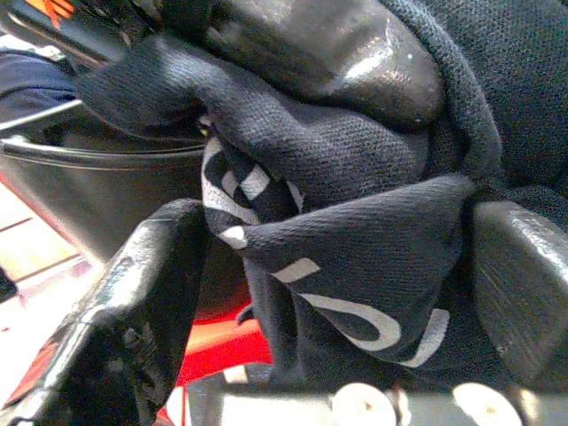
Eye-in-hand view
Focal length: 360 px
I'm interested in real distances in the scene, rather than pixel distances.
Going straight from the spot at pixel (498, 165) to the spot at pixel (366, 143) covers 40 millimeters.
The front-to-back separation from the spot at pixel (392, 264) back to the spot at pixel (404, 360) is 25 millimeters.
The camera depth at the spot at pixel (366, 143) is 70 millimeters.
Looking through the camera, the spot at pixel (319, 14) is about 70 millimeters away.
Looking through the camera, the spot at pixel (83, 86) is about 70 millimeters away.
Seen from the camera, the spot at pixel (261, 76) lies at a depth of 69 millimeters.
